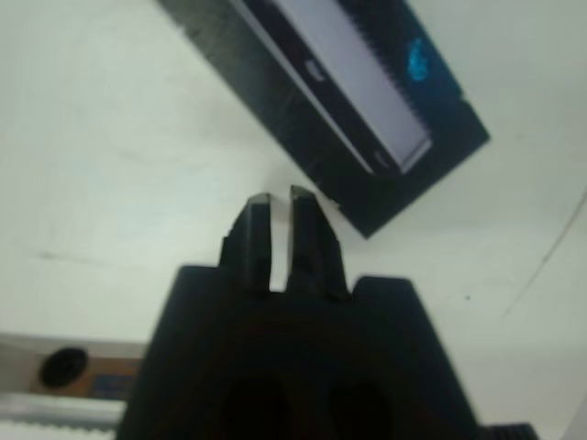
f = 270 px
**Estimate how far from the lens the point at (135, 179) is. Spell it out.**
Eleven centimetres

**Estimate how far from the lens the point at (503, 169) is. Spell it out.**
Twelve centimetres

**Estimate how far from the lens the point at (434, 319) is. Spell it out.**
Fourteen centimetres

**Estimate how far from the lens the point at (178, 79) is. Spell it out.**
Ten centimetres

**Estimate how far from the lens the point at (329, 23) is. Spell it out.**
Ten centimetres

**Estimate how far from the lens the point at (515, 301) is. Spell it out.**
Fourteen centimetres

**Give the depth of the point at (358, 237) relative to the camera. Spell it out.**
Thirteen centimetres

